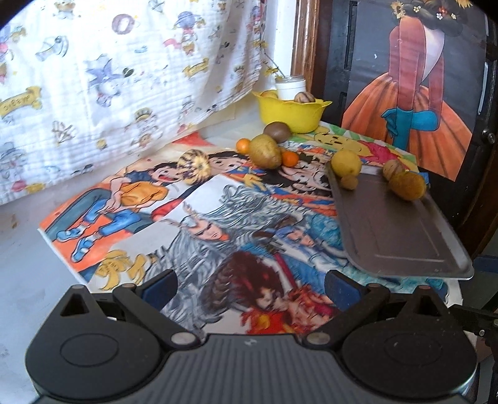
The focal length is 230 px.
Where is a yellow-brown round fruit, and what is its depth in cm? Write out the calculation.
Location: (265, 154)
Endpoints: (251, 160), (277, 146)
Apparent span = √((277 − 251)² + (160 − 146)²) = 30 px
Real span ≈ 5.2 cm
Distance = focal length × real span / apparent span = 230 × 5.2 / 30 = 39.9 cm
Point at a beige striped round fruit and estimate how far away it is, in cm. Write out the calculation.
Location: (192, 163)
Endpoints: (190, 149), (197, 183)
Apparent span = √((197 − 190)² + (183 − 149)²) = 35 px
Real span ≈ 4.9 cm
Distance = focal length × real span / apparent span = 230 × 4.9 / 35 = 32.2 cm
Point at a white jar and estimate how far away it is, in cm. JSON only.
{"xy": [289, 86], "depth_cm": 51.2}
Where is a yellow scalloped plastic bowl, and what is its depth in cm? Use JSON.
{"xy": [303, 118], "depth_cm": 53.9}
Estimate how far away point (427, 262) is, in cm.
22.3
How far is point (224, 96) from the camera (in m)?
0.478
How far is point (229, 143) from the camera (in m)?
0.501
